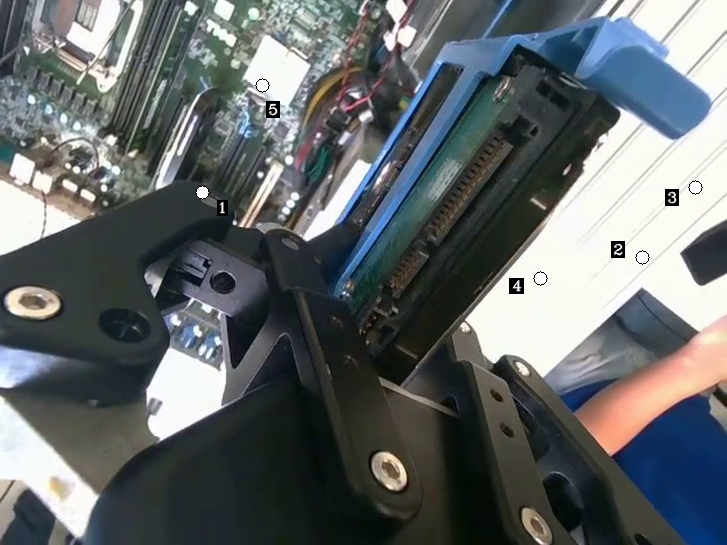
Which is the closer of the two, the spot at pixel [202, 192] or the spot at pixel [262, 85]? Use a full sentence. Checking the spot at pixel [202, 192] against the spot at pixel [262, 85], the one with less depth is the spot at pixel [202, 192].
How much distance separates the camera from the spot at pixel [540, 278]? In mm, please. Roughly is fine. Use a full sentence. The camera's distance to the spot at pixel [540, 278] comes out to 511 millimetres.
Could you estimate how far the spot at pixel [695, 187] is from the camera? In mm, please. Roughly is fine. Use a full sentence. The spot at pixel [695, 187] has a depth from the camera of 454 millimetres.
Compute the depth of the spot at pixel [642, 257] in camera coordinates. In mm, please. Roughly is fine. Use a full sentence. From the lens, the spot at pixel [642, 257] is about 494 millimetres away.
